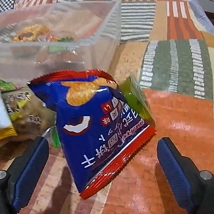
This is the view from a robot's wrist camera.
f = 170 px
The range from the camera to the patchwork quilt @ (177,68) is 0.21 meters.
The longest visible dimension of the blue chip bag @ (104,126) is 0.09 meters.
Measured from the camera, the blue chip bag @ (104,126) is 0.12 meters away.
